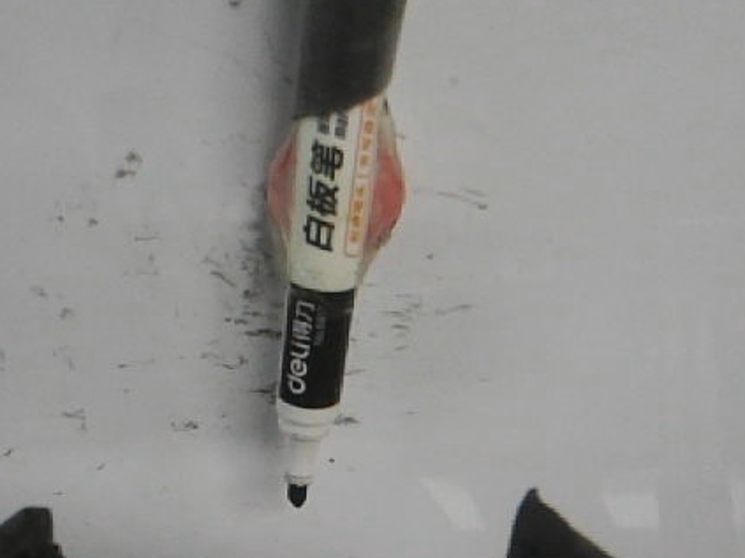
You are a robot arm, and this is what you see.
I'm curious, is the small label at pixel <317, 317> narrower than 3 centimetres? Return JSON.
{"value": true}

Where is the small label at pixel <317, 317> vertically in the frame compared to the marker at pixel <337, 190>, up or down? Return JSON.
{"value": "down"}

